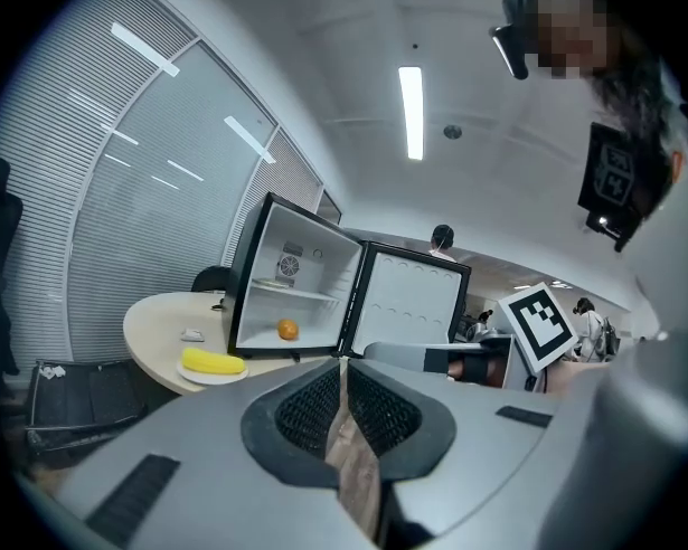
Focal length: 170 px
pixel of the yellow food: (213, 363)
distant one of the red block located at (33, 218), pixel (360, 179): Not in the image.
